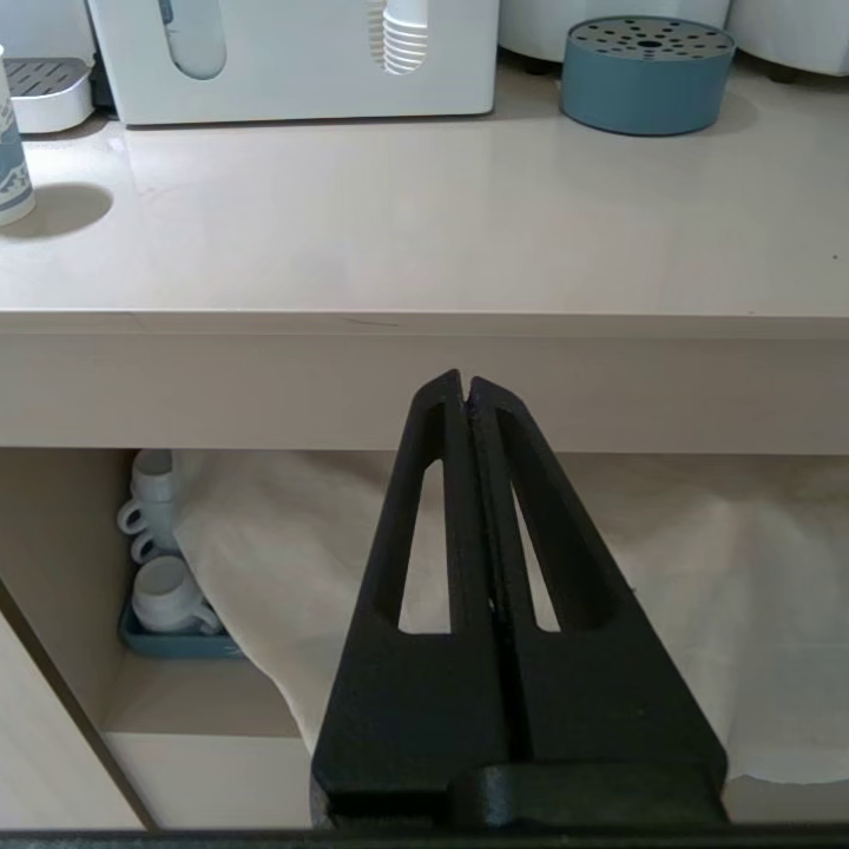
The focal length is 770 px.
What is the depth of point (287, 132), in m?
0.555
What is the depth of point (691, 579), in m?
0.663
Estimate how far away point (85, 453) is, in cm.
69.8
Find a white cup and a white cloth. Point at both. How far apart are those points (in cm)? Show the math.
White cup: pixel (170, 605), depth ~ 75.4 cm
White cloth: pixel (768, 546), depth ~ 65.6 cm
Gap across the image ~ 54.5 cm
Depth gap = 75.4 - 65.6 = 9.8 cm
Total distance = sqrt(gap across the image**2 + depth gap**2) = sqrt(54.5**2 + 9.8**2) = 55.4 cm
